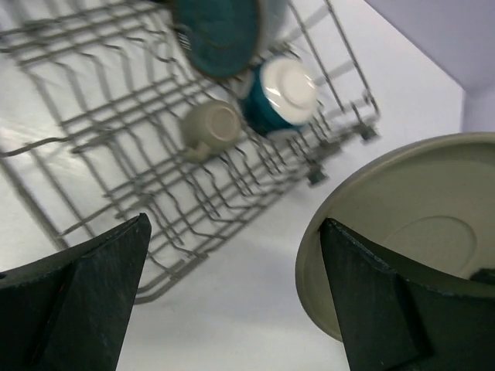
What is the separation between the fingertips and the dark teal dish at (219, 31), in cm? Reply in plain English.
Answer:
Measured from the fingertips, the dark teal dish at (219, 31) is 29.2 cm away.
For alignment with the dish rack at (109, 83), would you move the gripper left or right? Reply in plain English.
Answer:
Measured against the claw, the dish rack at (109, 83) lies left.
How far am I from the pale grey-beige plate at (421, 201), measured at the fingertips, in cm? Reply in plain English.
Answer:
The pale grey-beige plate at (421, 201) lies roughly 9.2 cm from the fingertips.
